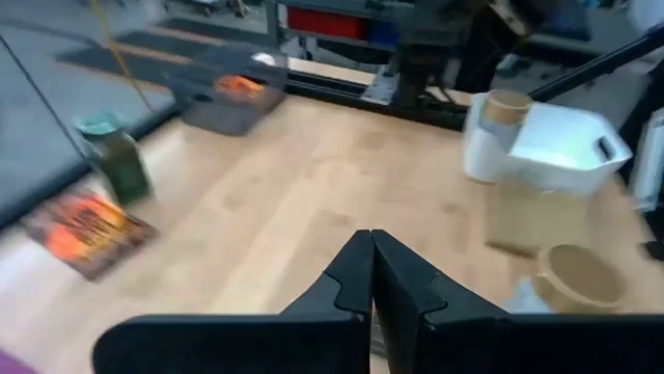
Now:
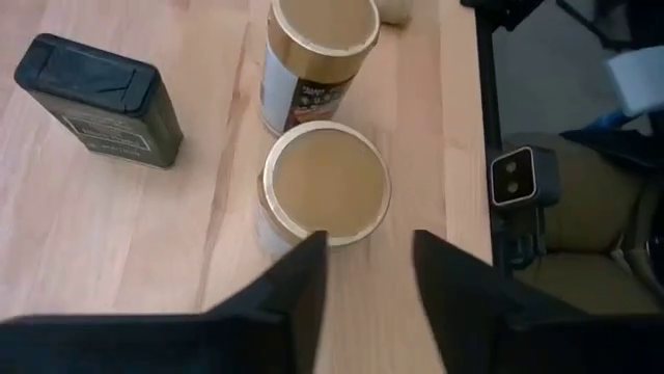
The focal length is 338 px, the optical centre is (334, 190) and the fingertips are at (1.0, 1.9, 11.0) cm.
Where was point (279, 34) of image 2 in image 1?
[549, 288]
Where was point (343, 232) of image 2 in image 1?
out of view
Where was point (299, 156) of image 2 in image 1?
out of view
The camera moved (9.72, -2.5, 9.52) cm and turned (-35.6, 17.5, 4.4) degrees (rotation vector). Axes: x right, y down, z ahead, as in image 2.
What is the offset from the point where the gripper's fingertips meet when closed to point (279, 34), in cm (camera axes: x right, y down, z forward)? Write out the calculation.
In image 1: (549, 288)
Lens distortion: small
With the camera's turn undone = (549, 288) rotated by (35.6, -17.5, -4.4) degrees = (425, 59)
Disparity in x = 425 - 279 = 146 px
Pixels from centre = 425 - 334 = 91 px
Depth = (focal length · move right - pixels from centre · move ahead) / disparity = (338 · 9.72 - 91 · 9.52) / 146 = (3285.36 - 866.32) / 146 = 2419.04 / 146 = 16.6 cm
Right of the camera = (x - centre x) · depth / focal length = (279 - 334) · 16.6 / 338 = -2.7 cm
Down from the camera = (y - centre y) · depth / focal length = (34 - 190) · 16.6 / 338 = -7.7 cm
From the fingertips = (right, down, depth) - fingertips = (-2.7, -7.7, 16.6) - (1.0, 1.9, 11.0) = (-3.7, -9.6, 5.6) cm
If I closed now, would that point be between the fingertips? no
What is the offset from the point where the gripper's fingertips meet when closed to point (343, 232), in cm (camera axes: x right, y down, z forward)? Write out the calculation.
In image 1: out of view, so can't triangulate
Estimated depth ≈ 14.5 cm
Right of the camera = (x - centre x) · depth / focal length = (343 - 334) · 14.5 / 338 = 0.4 cm
Down from the camera = (y - centre y) · depth / focal length = (232 - 190) · 14.5 / 338 = 1.8 cm
From the fingertips = (right, down, depth) - fingertips = (0.4, 1.8, 14.5) - (1.0, 1.9, 11.0) = (-0.6, -0.1, 3.5) cm
If I closed now, would that point be between the fingertips? no
